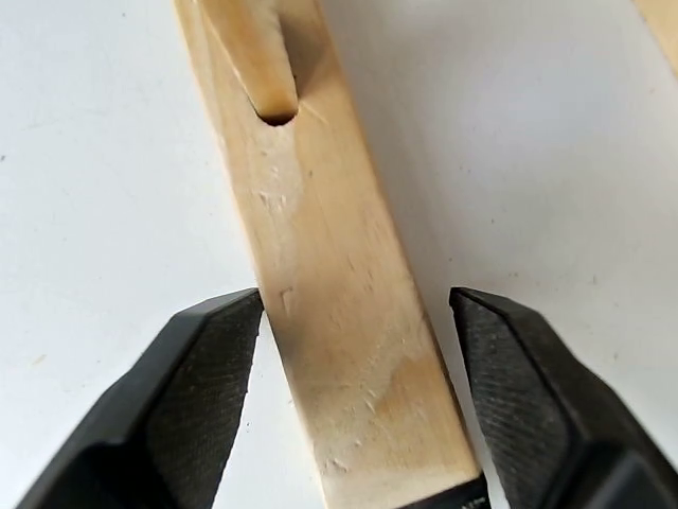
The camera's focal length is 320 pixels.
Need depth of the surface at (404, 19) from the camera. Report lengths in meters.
0.110 m

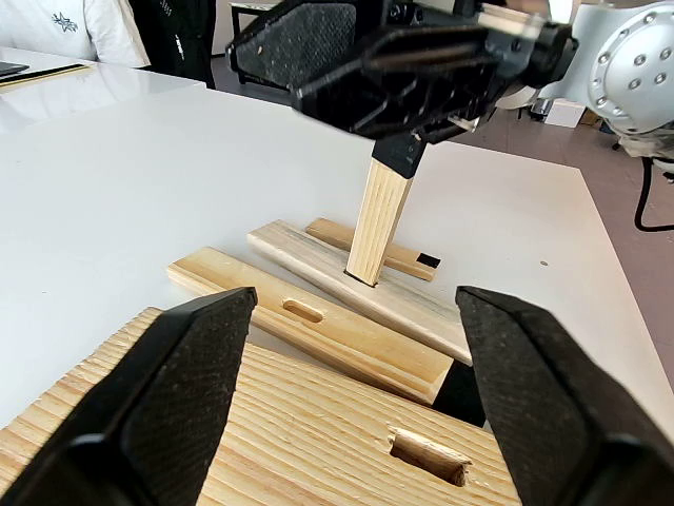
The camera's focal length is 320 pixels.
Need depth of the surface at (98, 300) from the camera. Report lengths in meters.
0.235 m

